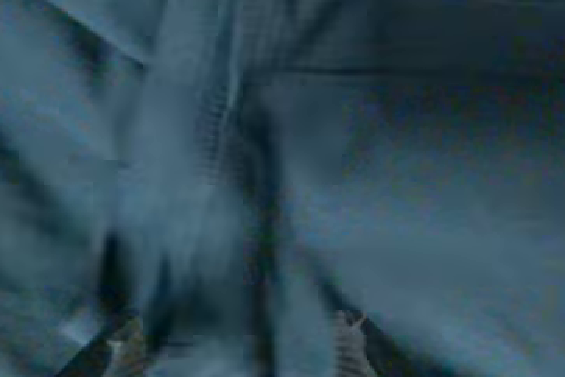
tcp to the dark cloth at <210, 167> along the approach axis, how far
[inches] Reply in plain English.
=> Along the gripper's pointing direction, the dark cloth at <210, 167> lies ahead of the fingertips by 2.9 inches.
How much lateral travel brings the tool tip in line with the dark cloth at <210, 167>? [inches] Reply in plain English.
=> The left/right gap between the gripper fingers and the dark cloth at <210, 167> measures 0.4 inches left.
